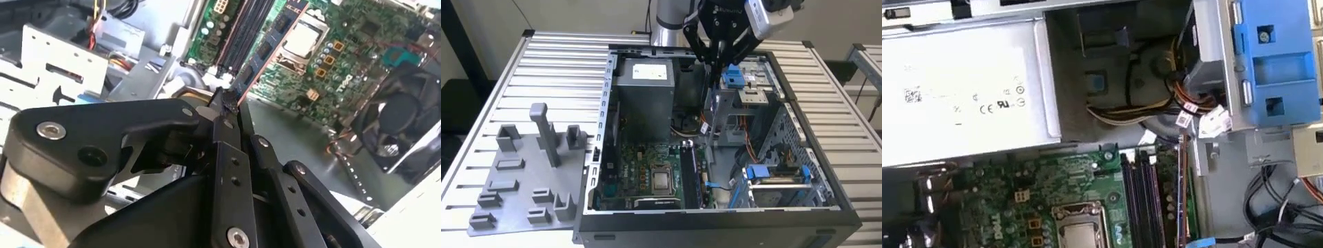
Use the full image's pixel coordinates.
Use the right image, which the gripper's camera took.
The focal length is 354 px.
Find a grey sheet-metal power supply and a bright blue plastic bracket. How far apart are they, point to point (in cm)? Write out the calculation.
Grey sheet-metal power supply: pixel (959, 99), depth: about 21.4 cm
Bright blue plastic bracket: pixel (1275, 55), depth: about 21.0 cm
Offset across the image: about 19.3 cm
Depth offset = 21.4 - 21.0 = 0.4 cm
Distance = sqrt(offset across the image^2 + depth offset^2) = sqrt(19.3^2 + 0.4^2) = 19.3 cm
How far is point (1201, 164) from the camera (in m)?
0.369
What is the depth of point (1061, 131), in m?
0.220
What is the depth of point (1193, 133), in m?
0.363
